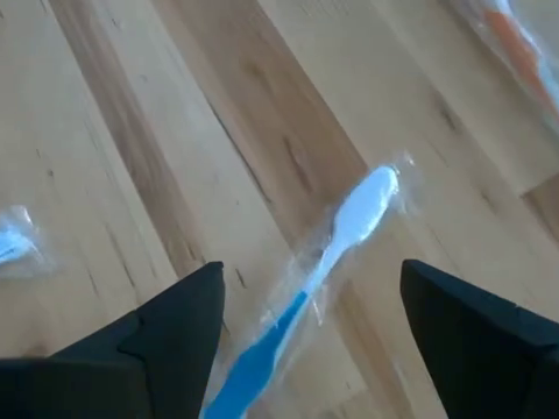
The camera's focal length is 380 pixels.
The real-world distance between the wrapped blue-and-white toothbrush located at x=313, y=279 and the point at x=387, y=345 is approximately 38 mm.
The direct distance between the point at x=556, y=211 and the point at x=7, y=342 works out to 216 mm.
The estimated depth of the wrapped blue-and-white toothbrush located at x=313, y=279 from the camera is 124 mm.
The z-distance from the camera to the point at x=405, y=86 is 157 mm.
